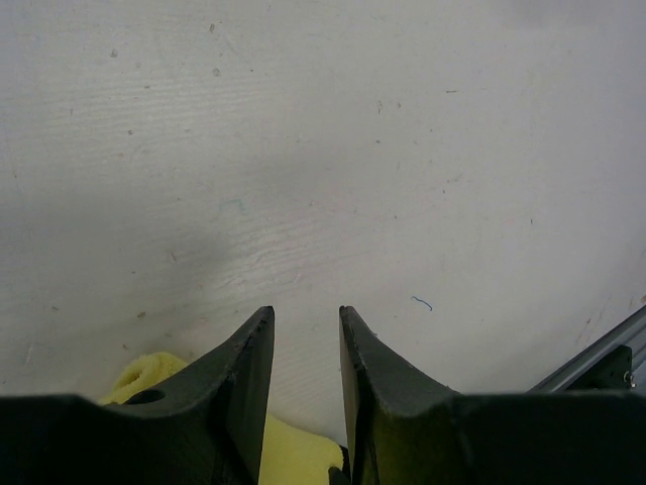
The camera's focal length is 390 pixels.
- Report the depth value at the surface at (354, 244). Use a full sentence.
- The camera sees the surface at (354, 244) at a depth of 9.3 in.
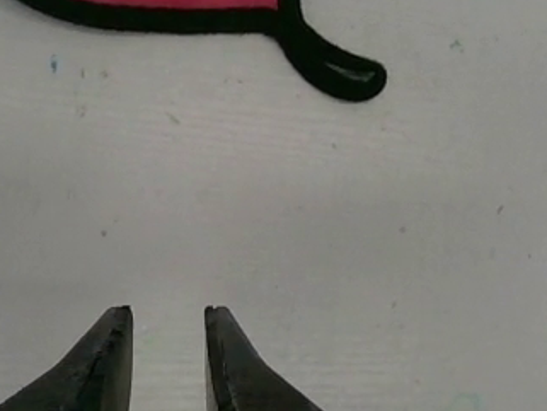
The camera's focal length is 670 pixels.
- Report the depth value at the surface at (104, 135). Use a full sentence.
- The camera sees the surface at (104, 135) at a depth of 9.4 in.
